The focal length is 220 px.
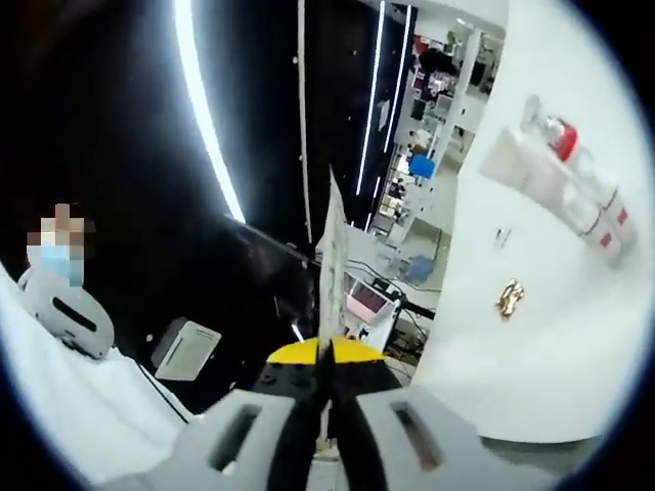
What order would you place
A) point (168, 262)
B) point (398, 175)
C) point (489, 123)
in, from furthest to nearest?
point (398, 175) > point (168, 262) > point (489, 123)

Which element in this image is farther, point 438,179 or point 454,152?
point 454,152

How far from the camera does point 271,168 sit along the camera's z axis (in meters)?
2.665

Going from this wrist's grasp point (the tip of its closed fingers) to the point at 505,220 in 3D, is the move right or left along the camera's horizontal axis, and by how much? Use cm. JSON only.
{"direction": "right", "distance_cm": 40.0}

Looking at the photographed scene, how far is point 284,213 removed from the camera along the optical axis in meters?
3.427

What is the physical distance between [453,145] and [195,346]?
4967 millimetres

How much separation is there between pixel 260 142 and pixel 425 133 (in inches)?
159.36

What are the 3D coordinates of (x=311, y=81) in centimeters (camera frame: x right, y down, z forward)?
(-20.6, -232.6, 241.4)

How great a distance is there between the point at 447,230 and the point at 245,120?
3000 mm

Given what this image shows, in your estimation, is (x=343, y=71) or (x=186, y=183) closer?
(x=186, y=183)

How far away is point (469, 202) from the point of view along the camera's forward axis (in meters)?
0.690

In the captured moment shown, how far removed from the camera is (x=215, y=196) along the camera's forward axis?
2034mm

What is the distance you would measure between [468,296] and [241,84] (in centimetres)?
240.5

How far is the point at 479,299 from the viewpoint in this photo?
372 mm

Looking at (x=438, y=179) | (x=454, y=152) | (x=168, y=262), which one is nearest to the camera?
(x=168, y=262)

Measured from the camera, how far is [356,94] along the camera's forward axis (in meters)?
3.445

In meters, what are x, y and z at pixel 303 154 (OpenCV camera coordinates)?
(-0.338, -1.335, 3.004)

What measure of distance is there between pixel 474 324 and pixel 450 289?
9.61 inches

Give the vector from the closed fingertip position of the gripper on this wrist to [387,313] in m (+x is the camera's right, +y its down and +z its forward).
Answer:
(0.211, 0.196, 0.603)

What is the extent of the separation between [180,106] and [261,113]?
3.355ft

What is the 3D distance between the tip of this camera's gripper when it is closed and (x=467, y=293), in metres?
0.475

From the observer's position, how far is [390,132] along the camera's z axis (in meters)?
4.974

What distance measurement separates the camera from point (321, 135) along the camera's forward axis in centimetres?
329.7

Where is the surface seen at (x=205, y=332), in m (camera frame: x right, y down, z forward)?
(-1.632, 1.198, 2.395)

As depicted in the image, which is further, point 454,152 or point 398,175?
point 398,175

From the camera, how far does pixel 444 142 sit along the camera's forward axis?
7.046ft

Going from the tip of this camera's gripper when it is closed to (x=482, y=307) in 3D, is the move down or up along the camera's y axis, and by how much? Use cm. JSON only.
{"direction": "down", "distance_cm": 7.5}
